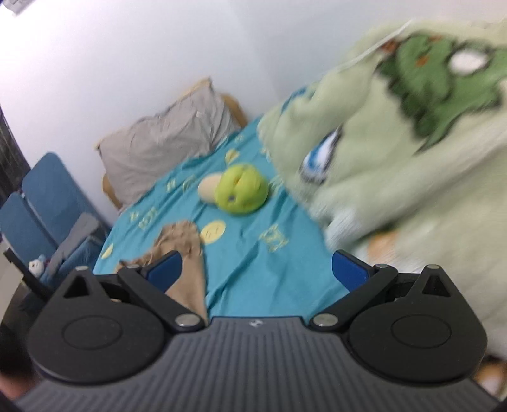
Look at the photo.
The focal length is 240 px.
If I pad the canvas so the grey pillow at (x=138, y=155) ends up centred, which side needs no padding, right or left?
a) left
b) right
b)
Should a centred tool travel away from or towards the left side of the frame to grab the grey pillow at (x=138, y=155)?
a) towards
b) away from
a)
